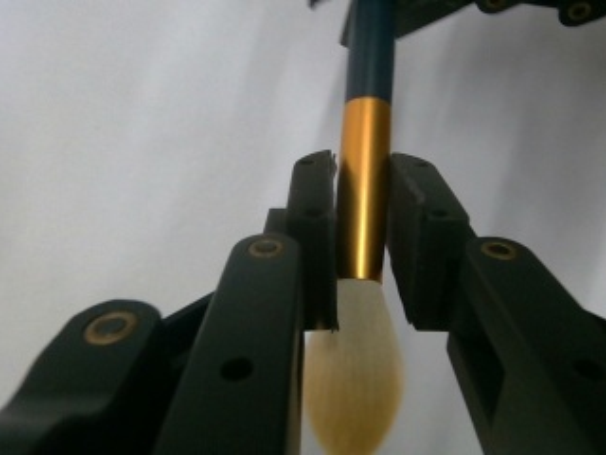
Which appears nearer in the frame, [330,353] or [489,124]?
[330,353]

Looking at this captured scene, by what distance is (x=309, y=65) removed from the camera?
18.1cm

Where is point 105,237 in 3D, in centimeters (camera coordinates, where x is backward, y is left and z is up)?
(-17.2, 7.9, -0.4)

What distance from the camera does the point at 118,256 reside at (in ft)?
0.56

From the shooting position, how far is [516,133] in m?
0.18

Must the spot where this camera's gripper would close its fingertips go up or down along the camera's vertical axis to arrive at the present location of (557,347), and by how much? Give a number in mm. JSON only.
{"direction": "down", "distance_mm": 21}

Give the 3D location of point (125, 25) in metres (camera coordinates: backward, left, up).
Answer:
(-0.179, 0.074, 0.085)

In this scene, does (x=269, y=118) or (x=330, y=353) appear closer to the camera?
(x=330, y=353)

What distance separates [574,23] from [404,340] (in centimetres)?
12.8

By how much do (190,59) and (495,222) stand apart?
15.1 cm

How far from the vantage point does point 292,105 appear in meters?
0.18

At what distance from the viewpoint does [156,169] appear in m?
0.17

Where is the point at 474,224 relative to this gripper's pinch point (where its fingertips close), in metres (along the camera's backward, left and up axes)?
(-0.072, -0.063, -0.003)

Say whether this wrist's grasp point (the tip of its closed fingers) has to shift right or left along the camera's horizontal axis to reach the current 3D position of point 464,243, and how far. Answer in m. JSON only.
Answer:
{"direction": "right", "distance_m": 0.019}

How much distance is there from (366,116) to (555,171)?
127mm

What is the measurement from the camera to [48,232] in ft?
0.56

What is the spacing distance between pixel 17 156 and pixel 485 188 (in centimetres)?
19.7

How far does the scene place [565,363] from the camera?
0.05 meters

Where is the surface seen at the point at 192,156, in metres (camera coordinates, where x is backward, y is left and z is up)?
(-0.176, 0.046, 0.030)

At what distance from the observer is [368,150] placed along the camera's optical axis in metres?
0.11

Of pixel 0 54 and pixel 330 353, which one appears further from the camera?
pixel 0 54

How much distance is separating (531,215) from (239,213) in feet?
0.43

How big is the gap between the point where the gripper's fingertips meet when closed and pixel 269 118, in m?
0.09

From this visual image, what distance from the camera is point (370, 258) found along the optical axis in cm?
10.4

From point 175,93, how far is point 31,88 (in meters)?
0.06
